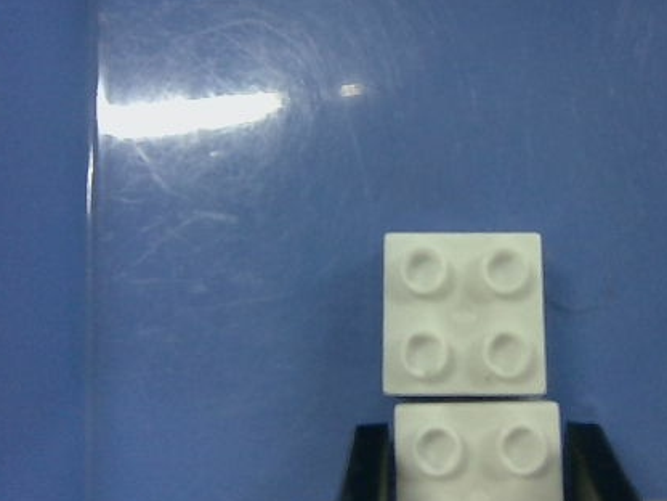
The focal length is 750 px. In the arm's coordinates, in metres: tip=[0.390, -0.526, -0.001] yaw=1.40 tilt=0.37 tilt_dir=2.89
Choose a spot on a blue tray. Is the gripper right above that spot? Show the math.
Blue tray: pixel (238, 47)
Spot straight below the gripper: (476, 469)
Error right in the image ≈ -0.053 m
Error up in the image ≈ 0.097 m
Image right, in the arm's axes = (cos(yaw), sin(yaw)) = (cos(1.40), sin(1.40)) = (0.170, 0.985)
Image up, in the arm's axes = (-sin(yaw), cos(yaw)) = (-0.985, 0.170)
Move = error right × image right + error up × image up = -0.053 × (0.170, 0.985) + 0.097 × (-0.985, 0.170) = (-0.105, -0.036) m
New position = tip + move = (0.390, -0.526) + (-0.105, -0.036) = (0.285, -0.562) m
Length of the move = √((-0.105)² + (-0.036)²) = 0.111 m
Lined up (within 0.02 m)? 0.111 ≥ 0.02, so no
